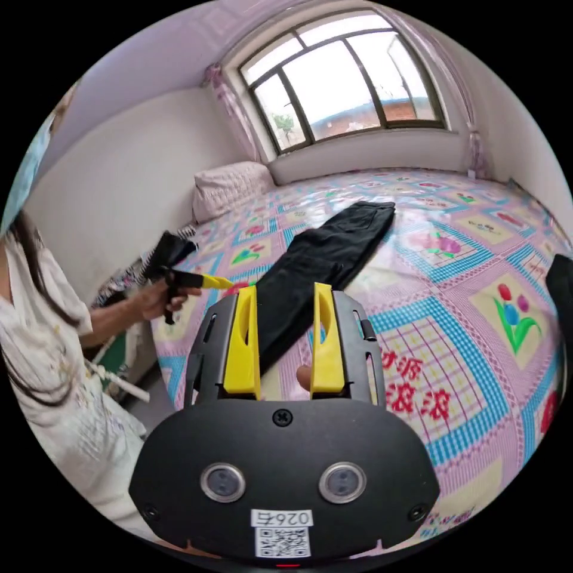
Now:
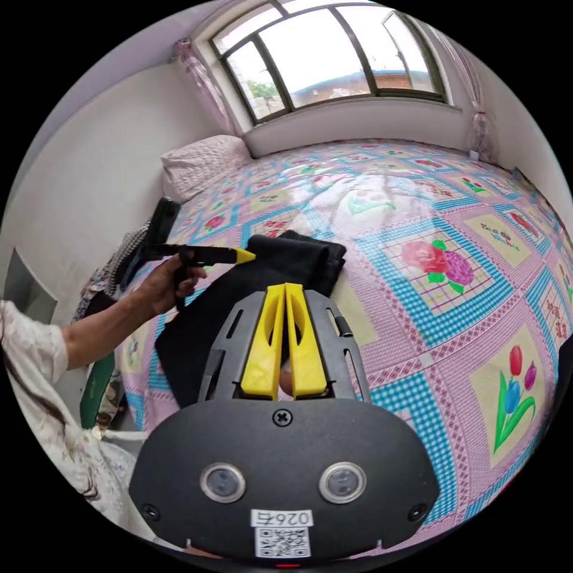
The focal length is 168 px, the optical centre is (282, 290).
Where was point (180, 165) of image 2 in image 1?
[212, 185]
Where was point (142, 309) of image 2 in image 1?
moved
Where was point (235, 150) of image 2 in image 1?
[261, 176]
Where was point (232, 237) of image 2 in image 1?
[275, 239]
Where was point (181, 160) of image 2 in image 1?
[213, 180]
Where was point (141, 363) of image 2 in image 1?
[186, 331]
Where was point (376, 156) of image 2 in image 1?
[387, 182]
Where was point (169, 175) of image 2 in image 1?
[201, 193]
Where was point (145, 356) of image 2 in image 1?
[192, 323]
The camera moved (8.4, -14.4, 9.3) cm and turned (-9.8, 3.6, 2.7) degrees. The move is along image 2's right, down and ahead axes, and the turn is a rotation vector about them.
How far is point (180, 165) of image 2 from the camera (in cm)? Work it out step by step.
Match in image 1: (212, 185)
Lens distortion: too large to triangulate
Estimated depth: about 124.3 cm
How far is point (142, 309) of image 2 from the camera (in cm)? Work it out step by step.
Match in image 1: it moved, so can't triangulate
Estimated depth: about 25.5 cm
